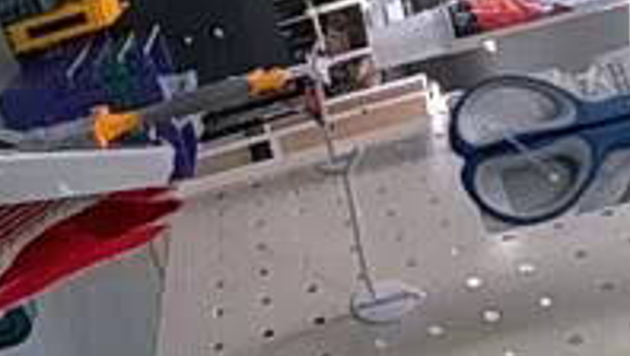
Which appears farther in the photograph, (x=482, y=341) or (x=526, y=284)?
(x=526, y=284)

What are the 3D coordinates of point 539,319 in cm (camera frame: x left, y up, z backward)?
(-10.9, -6.9, -34.6)

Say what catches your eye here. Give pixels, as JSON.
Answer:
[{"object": "gloves", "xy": [39, 262]}]

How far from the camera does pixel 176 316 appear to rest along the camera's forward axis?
0.415m

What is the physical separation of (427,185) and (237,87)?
0.498 ft

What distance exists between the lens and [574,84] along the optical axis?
0.342 metres

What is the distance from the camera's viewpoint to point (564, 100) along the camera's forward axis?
33.2 centimetres

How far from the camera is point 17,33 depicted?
9.369 feet

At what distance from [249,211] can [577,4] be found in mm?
265

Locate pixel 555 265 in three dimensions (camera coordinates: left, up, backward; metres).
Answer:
(-0.127, -0.047, -0.378)

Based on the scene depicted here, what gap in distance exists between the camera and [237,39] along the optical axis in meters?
3.326

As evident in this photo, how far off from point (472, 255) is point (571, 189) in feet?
0.304

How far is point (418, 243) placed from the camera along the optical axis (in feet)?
1.385

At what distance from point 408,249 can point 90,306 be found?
2210 millimetres

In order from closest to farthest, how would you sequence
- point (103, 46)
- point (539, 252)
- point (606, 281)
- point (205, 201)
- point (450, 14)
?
point (606, 281), point (539, 252), point (450, 14), point (205, 201), point (103, 46)

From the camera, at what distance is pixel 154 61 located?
2671 millimetres

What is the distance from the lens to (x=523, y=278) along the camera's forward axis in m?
0.376

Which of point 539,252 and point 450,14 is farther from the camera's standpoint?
point 450,14
